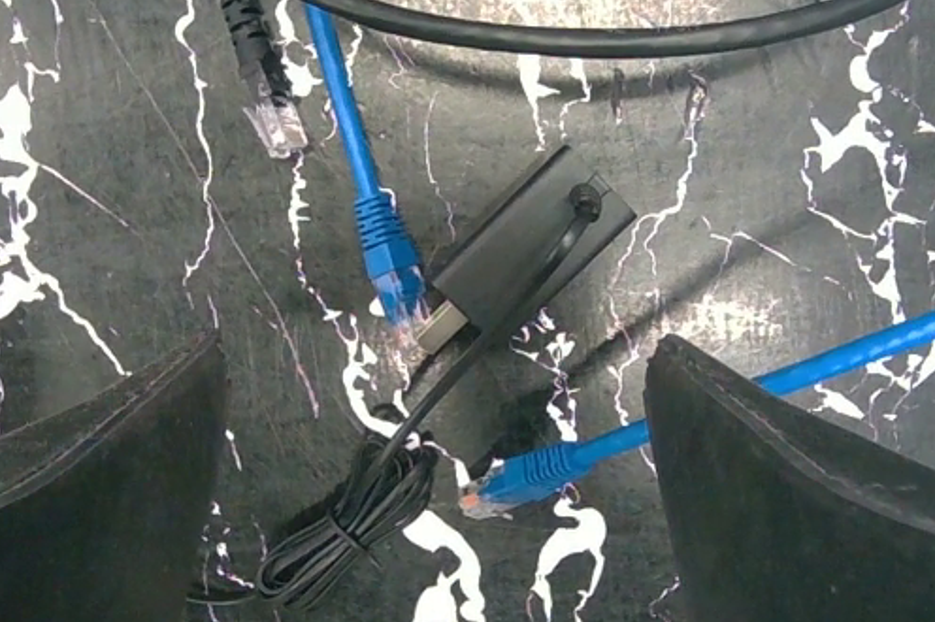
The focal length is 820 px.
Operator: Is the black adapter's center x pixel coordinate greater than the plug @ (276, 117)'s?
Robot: yes
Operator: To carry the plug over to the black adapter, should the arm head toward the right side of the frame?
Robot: yes
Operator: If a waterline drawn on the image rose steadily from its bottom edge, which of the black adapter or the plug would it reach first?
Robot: the black adapter
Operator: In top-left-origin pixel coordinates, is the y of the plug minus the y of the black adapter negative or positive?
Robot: negative
